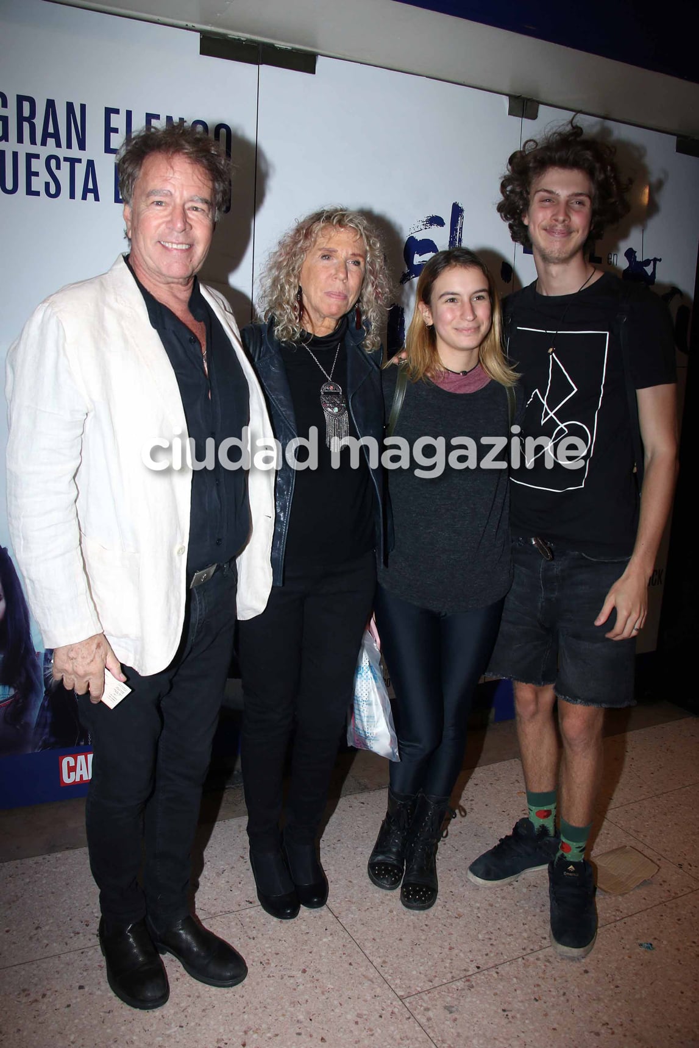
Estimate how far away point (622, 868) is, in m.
2.396
